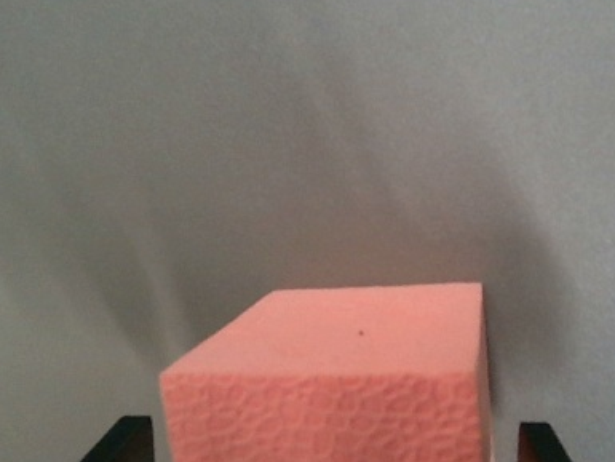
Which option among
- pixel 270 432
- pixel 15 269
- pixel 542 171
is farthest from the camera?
pixel 15 269

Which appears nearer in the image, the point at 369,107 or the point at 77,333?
the point at 369,107

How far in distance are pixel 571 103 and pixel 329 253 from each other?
73 millimetres

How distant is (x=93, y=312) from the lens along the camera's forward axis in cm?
19.4

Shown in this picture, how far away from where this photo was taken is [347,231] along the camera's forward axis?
167 mm

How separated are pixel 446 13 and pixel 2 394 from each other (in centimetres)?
17.8

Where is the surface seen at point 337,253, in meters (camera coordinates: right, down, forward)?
(0.009, 0.006, 0.169)

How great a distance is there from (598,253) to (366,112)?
0.07m

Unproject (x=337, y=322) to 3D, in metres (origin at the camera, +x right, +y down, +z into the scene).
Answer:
(0.007, 0.020, 0.140)

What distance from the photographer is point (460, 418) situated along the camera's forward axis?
10.4cm

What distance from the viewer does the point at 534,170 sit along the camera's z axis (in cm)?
15.1

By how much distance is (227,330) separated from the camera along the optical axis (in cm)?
14.4

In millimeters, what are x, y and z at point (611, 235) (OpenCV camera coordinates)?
(76, 1, 148)

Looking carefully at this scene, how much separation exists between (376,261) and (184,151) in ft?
0.20

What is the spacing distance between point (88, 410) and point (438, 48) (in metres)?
0.15

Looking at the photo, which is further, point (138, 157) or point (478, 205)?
point (138, 157)

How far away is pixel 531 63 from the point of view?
0.15 m

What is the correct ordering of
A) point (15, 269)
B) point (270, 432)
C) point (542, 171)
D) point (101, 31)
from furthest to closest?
point (15, 269)
point (101, 31)
point (542, 171)
point (270, 432)

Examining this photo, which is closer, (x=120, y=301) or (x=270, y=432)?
(x=270, y=432)

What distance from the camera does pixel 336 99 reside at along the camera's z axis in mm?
162

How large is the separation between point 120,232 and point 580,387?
5.33 inches

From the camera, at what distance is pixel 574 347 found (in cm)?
15.6

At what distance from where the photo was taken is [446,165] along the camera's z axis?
6.17 inches
